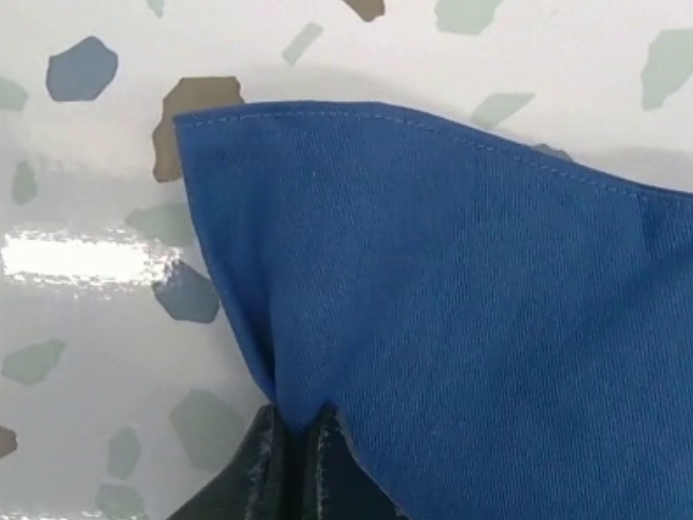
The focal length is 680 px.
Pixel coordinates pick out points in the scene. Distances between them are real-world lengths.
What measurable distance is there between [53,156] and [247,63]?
0.045 metres

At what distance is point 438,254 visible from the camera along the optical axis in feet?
0.490

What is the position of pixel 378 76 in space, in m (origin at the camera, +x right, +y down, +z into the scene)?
(0.007, -0.040, 0.152)

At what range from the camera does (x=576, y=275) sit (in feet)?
0.502

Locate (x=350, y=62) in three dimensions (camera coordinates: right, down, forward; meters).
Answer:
(0.001, -0.043, 0.151)

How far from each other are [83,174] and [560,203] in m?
0.104

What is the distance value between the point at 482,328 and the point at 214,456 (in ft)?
0.215

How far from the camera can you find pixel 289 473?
101 mm

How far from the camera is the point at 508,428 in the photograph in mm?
151

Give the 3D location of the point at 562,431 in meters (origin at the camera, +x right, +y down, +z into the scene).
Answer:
(0.049, 0.039, 0.152)

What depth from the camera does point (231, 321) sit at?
14.5cm

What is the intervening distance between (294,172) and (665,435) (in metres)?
0.102

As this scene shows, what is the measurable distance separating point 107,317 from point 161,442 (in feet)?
0.096

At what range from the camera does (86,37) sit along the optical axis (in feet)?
0.475

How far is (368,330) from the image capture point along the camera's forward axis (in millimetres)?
146

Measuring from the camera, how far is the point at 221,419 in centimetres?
14.8

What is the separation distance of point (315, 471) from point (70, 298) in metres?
0.073

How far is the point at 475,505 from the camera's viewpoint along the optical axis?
0.150 metres
